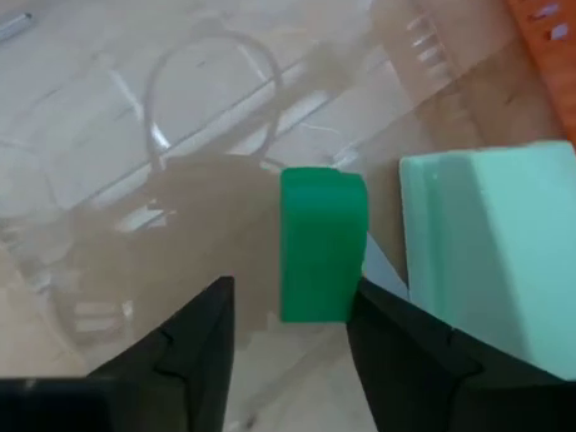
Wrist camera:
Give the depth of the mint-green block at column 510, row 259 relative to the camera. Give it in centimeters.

9.4 cm

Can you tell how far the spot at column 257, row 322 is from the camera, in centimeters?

12.7 cm

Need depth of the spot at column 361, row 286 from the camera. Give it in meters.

0.099 m

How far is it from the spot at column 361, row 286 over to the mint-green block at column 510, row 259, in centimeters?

3.3 cm

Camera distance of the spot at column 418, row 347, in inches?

2.8 in

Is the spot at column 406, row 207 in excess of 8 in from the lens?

no

